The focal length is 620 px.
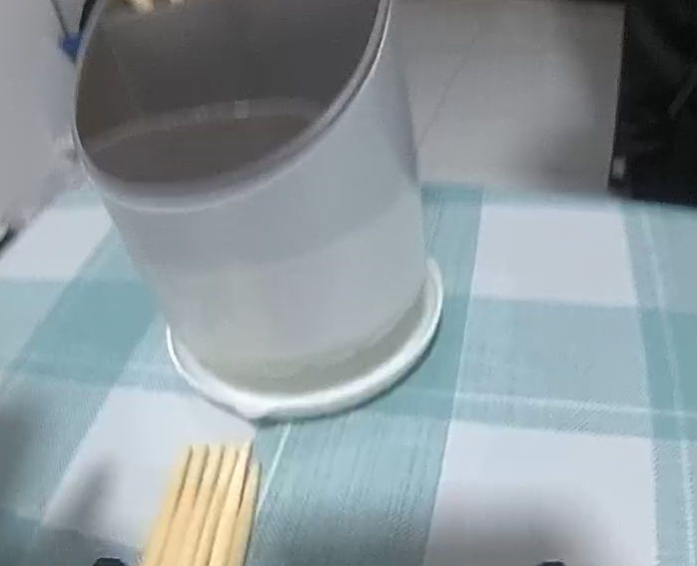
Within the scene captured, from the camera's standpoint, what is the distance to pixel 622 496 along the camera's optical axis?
0.181 meters

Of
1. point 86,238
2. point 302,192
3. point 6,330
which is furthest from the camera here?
point 86,238

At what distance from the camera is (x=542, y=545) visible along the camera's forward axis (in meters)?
0.173

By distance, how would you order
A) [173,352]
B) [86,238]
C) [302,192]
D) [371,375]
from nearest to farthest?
1. [302,192]
2. [371,375]
3. [173,352]
4. [86,238]

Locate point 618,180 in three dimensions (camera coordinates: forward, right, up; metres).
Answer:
(1.005, 0.469, 0.197)

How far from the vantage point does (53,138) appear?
1.236 meters

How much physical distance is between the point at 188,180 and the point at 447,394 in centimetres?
12.2

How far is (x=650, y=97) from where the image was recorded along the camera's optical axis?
0.414 metres

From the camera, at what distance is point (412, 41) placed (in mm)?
1809

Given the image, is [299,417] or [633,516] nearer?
[633,516]

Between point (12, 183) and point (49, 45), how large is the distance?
0.325 m

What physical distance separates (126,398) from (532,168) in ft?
3.418

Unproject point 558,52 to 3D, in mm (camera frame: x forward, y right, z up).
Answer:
(1646, 602, 695)

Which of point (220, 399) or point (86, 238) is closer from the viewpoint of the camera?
point (220, 399)

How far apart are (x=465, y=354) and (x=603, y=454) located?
69 mm

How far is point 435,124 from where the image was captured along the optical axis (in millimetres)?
1339

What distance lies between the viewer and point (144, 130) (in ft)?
0.610

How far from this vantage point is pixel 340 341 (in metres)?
0.206

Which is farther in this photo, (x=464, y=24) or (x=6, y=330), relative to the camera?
(x=464, y=24)

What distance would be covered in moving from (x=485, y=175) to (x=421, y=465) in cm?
100.6

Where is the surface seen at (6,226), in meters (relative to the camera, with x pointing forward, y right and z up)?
(1.131, -0.696, 0.145)

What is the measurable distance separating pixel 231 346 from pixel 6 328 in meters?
0.176

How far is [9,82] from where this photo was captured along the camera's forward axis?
3.600ft
